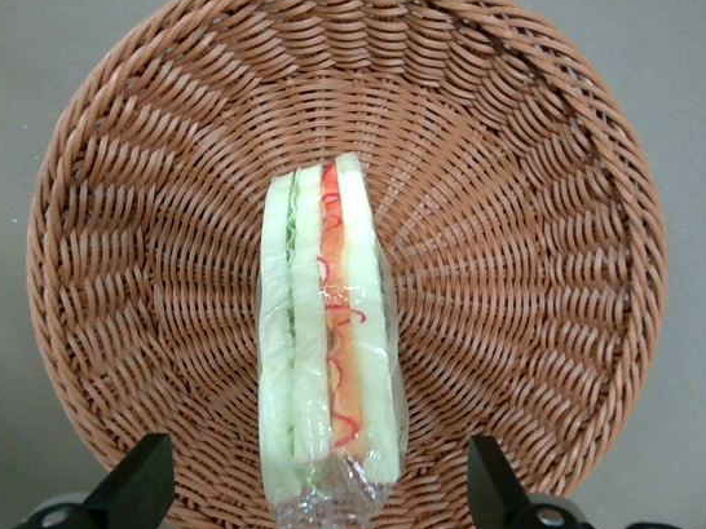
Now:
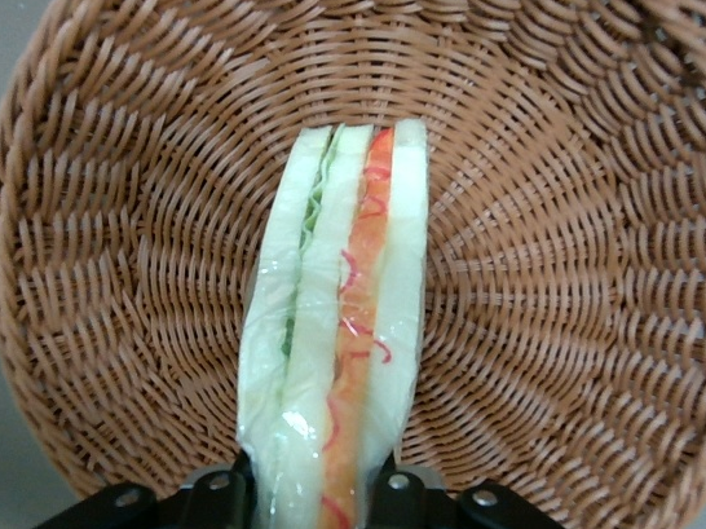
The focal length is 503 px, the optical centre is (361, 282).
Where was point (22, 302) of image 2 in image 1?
[72, 354]
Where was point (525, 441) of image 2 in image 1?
[501, 382]
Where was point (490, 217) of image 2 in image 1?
[425, 207]
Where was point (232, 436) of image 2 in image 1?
[259, 435]
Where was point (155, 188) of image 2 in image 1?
[158, 244]
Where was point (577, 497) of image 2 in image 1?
[548, 415]
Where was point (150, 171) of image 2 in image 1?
[151, 231]
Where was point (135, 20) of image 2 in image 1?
[121, 119]
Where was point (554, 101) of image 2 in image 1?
[452, 108]
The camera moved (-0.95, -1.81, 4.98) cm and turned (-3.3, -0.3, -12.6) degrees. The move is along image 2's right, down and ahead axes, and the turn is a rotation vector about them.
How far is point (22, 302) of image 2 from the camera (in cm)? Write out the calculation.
Match in image 1: (72, 354)
Lens distortion: small
With the camera's turn undone = (72, 354) rotated by (3.3, 0.3, 12.6) degrees = (71, 261)
Shift in x = 71 − 22 = 49 px
Pixels from centre = 71 − 361 = -290 px
Depth = (focal length × move right − pixels from centre × move ahead) ÷ shift = (503 × (-0.95) − (-290) × 4.98) ÷ 49 = (-477.85 − (-1444.2)) ÷ 49 = 966.35 ÷ 49 = 19.7 cm
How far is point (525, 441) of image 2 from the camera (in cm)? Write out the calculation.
Match in image 1: (501, 382)
Lens distortion: small
With the camera's turn undone = (501, 382) rotated by (3.3, 0.3, 12.6) degrees = (480, 381)
Shift in y = 381 − 441 = -60 px
Pixels from centre = 381 − 282 = 99 px
Depth = (focal length × move down − pixels from centre × move ahead) ÷ shift = (503 × (-1.81) − 99 × 4.98) ÷ (-60) = (-910.43 − 493.02) ÷ (-60) = -1403.45 ÷ (-60) = 23.4 cm
